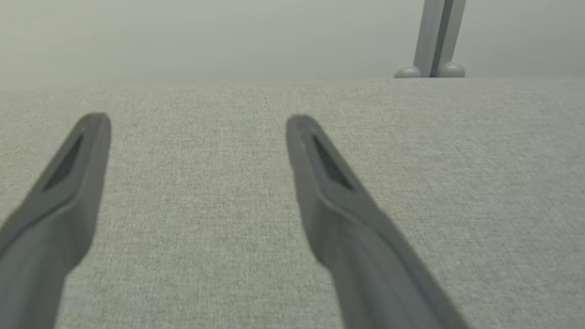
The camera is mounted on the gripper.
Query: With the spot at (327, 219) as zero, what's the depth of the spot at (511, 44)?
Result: approximately 67 cm
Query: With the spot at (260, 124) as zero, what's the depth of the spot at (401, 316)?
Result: approximately -30 cm
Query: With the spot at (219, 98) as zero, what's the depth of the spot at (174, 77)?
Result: approximately 32 cm
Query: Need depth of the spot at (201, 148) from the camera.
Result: approximately 33 cm
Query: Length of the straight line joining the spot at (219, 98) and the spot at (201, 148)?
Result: approximately 9 cm
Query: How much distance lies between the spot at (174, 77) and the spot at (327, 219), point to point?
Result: approximately 69 cm
